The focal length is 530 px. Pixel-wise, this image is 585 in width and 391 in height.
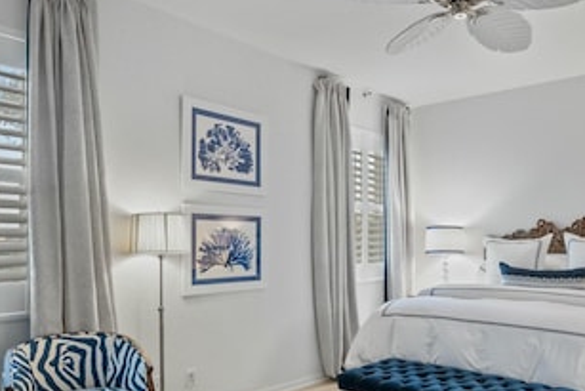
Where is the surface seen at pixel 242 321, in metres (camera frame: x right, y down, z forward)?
(-0.35, 0.98, 4.14)

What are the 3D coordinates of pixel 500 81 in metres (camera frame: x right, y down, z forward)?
(2.00, -1.08, 4.92)

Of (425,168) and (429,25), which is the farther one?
(425,168)

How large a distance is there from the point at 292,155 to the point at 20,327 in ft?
7.78

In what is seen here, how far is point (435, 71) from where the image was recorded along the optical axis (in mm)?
4710

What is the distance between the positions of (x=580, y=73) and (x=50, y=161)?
427 centimetres

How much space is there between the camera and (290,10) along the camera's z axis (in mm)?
3636

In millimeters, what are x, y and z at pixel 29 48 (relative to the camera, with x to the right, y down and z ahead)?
(-1362, -764, 3186)

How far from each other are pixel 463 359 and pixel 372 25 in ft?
7.66

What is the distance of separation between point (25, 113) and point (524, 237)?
4135mm

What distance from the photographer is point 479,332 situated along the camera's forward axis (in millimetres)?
2964

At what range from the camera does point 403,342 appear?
330 centimetres

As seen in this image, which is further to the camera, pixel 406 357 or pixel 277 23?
pixel 277 23

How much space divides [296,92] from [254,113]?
1.74 feet

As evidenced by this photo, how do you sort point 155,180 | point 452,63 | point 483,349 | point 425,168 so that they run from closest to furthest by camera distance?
1. point 483,349
2. point 155,180
3. point 452,63
4. point 425,168

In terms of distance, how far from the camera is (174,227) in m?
3.44

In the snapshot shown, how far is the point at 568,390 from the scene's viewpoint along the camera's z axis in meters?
2.42

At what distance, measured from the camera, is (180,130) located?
3890 millimetres

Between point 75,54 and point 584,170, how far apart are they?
4150 millimetres

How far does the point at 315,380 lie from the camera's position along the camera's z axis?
15.2 ft

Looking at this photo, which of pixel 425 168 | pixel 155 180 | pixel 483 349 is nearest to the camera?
pixel 483 349

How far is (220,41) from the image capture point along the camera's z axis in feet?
13.7

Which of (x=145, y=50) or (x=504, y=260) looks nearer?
(x=145, y=50)
